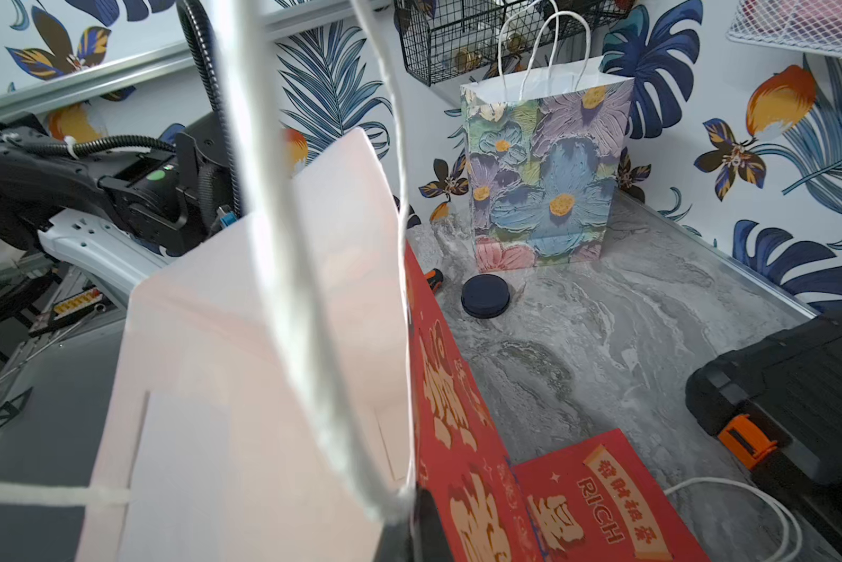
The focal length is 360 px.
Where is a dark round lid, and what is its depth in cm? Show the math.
Position in the image: (485, 290)
Endpoints: (462, 296), (509, 296)
Span in the image = 509 - 462 = 47 px
True span ≈ 7.8 cm
Depth = focal length * true span / span in the image = 360 * 7.8 / 47 = 59.7 cm
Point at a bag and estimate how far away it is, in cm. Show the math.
Position in the image: (545, 139)
Endpoints: (466, 146), (624, 131)
Span in the image = sqrt((624 - 466)^2 + (146 - 131)^2) = 159 px
True span ≈ 21.4 cm
Depth = focal length * true span / span in the image = 360 * 21.4 / 159 = 48.5 cm
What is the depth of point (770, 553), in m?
0.332
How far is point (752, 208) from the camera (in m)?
0.546
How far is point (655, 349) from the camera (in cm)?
49.2
